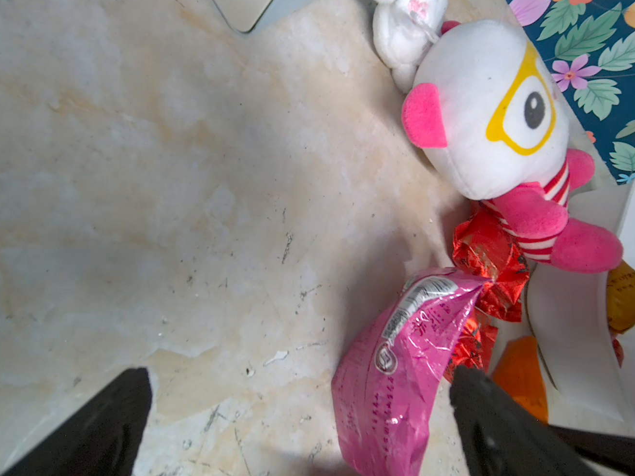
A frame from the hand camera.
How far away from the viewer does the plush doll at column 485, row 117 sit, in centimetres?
19.0 cm
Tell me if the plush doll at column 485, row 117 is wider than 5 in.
no
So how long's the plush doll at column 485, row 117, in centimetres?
18.5 cm
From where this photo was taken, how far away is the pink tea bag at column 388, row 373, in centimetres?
16.2 cm
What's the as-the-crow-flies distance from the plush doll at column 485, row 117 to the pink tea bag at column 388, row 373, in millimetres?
144 mm
